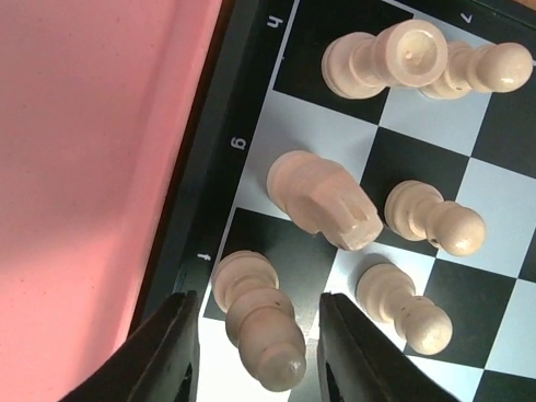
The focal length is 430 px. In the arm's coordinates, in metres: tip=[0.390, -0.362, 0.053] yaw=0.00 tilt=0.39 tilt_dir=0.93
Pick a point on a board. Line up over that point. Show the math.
Board: pixel (522, 157)
Going straight down, the gripper lands at: (260, 319)
Offset right in the picture ≈ 0.087 m
Offset up in the picture ≈ 0.033 m
Picture right, in the arm's axes = (cos(yaw), sin(yaw)) = (cos(0.00), sin(0.00)) = (1.000, 0.000)
Picture up, in the arm's axes = (-sin(yaw), cos(yaw)) = (0.000, 1.000)
Move = offset right × picture right + offset up × picture up = 0.087 × (1.000, 0.000) + 0.033 × (0.000, 1.000) = (0.087, 0.033) m
Goal = tip + move = (0.390, -0.362) + (0.087, 0.033) = (0.477, -0.329) m
Distance to move = √(0.087² + 0.033²) = 0.093 m
Lined up before the move (within 0.02 m)? 0.093 ≥ 0.02, so no
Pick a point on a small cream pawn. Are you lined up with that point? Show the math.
Small cream pawn: pixel (418, 213)
Going straight down, the gripper lands at: (260, 319)
Offset right in the picture ≈ 0.044 m
Offset up in the picture ≈ 0.020 m
Picture right, in the arm's axes = (cos(yaw), sin(yaw)) = (cos(0.00), sin(0.00)) = (1.000, 0.000)
Picture up, in the arm's axes = (-sin(yaw), cos(yaw)) = (0.000, 1.000)
Move = offset right × picture right + offset up × picture up = 0.044 × (1.000, 0.000) + 0.020 × (0.000, 1.000) = (0.044, 0.020) m
Goal = tip + move = (0.390, -0.362) + (0.044, 0.020) = (0.434, -0.342) m
Distance to move = √(0.044² + 0.020²) = 0.048 m
Lined up (within 0.02 m)? 0.048 ≥ 0.02, so no
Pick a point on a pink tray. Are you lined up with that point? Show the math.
Pink tray: pixel (62, 15)
Going straight down, the gripper lands at: (260, 319)
Offset right in the picture ≈ -0.044 m
Offset up in the picture ≈ 0.071 m
Picture right, in the arm's axes = (cos(yaw), sin(yaw)) = (cos(0.00), sin(0.00)) = (1.000, 0.000)
Picture up, in the arm's axes = (-sin(yaw), cos(yaw)) = (0.000, 1.000)
Move = offset right × picture right + offset up × picture up = -0.044 × (1.000, 0.000) + 0.071 × (0.000, 1.000) = (-0.044, 0.071) m
Goal = tip + move = (0.390, -0.362) + (-0.044, 0.071) = (0.346, -0.291) m
Distance to move = √((-0.044)² + 0.071²) = 0.084 m
Lined up (within 0.02 m)? 0.084 ≥ 0.02, so no
